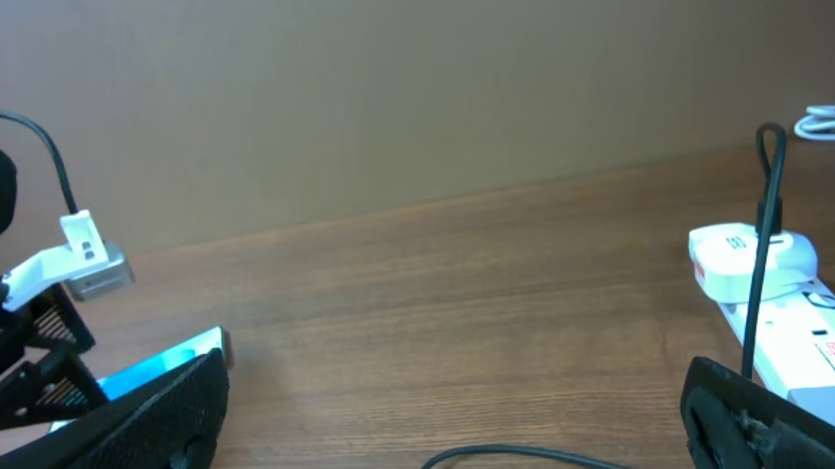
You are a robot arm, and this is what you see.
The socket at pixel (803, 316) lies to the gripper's right.
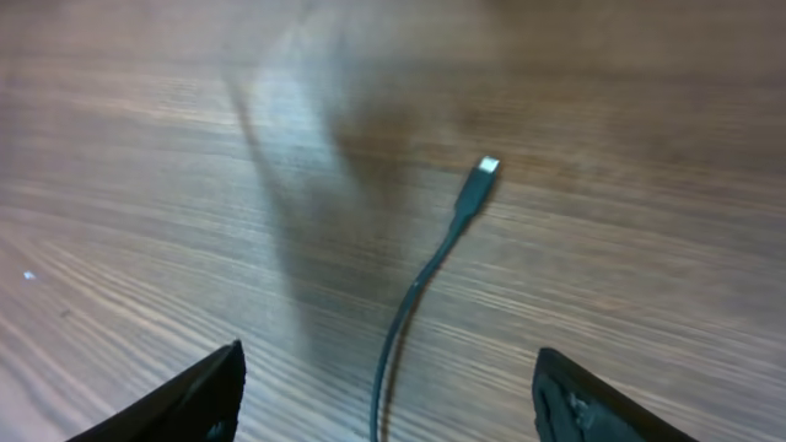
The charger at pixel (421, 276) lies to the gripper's right.
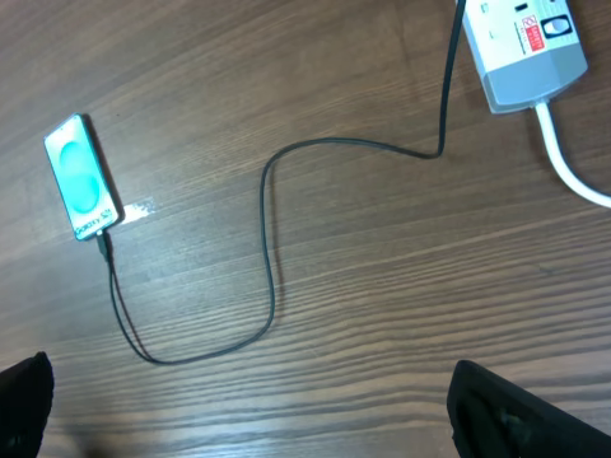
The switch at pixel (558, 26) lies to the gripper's right.
